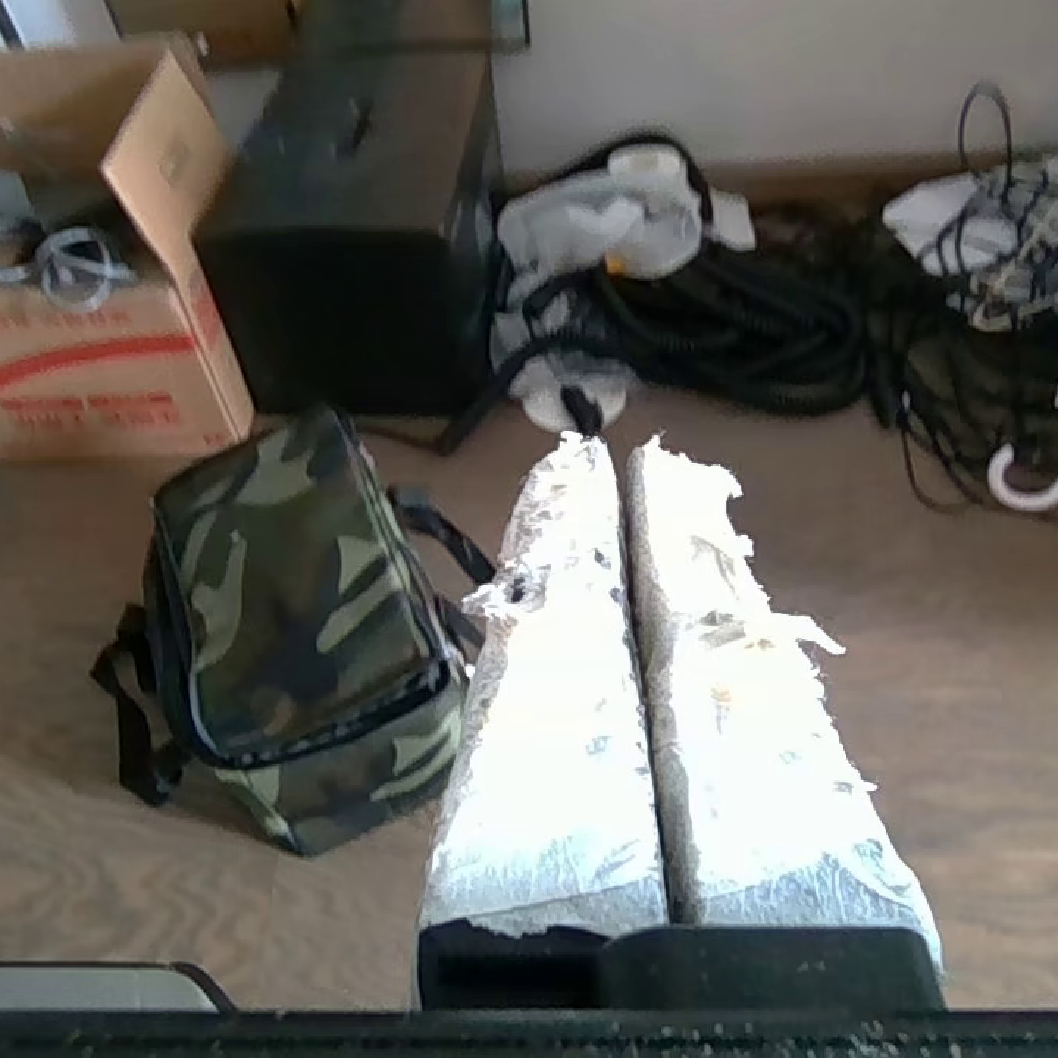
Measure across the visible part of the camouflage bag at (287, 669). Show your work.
Actual size: about 30.4 cm
Endpoints: (241, 803), (364, 450)
Apparent size = sqrt((364 - 241)^2 + (803 - 450)^2) = 374 px
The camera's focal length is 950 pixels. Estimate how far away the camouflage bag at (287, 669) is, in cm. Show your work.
Depth = focal length * actual size / apparent size = 950 * 30.4 / 374 = 77.2 cm
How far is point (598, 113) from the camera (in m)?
1.209
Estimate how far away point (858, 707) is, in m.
0.820
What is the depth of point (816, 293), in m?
1.097
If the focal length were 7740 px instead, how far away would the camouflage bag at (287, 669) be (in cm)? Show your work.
Depth = focal length * actual size / apparent size = 7740 * 30.4 / 374 = 629.1 cm
